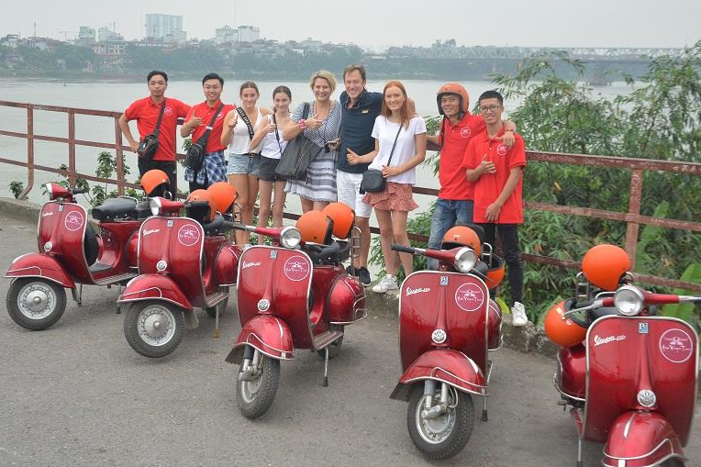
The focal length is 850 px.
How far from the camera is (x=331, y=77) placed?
22.1ft

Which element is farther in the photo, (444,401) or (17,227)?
(17,227)

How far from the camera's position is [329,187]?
22.5 ft

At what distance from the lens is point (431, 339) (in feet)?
14.5

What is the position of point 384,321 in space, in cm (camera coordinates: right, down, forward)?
(25, 66, 640)

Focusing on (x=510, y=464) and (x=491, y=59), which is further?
(x=491, y=59)

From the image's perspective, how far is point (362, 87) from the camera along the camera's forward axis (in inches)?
255

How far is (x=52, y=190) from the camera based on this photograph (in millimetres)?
6241

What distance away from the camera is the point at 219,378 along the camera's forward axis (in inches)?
202

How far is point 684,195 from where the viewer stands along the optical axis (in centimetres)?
767

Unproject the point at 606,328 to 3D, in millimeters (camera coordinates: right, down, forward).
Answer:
(1134, 423, 3872)

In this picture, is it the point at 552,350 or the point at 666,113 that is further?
the point at 666,113

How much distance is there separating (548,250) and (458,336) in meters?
3.11

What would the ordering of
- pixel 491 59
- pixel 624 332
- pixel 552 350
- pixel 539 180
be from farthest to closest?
1. pixel 491 59
2. pixel 539 180
3. pixel 552 350
4. pixel 624 332

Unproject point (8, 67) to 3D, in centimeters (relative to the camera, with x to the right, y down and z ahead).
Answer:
(-841, -409, 2050)

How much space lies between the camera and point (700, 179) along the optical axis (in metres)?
7.69

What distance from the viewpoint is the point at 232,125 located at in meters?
7.17

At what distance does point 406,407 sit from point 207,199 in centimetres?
215

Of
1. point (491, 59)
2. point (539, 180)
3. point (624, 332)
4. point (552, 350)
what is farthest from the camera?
point (491, 59)

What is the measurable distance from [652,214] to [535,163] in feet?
3.58

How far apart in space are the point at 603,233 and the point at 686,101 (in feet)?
5.18

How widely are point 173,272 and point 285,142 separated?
1821mm

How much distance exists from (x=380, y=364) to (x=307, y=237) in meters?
1.01
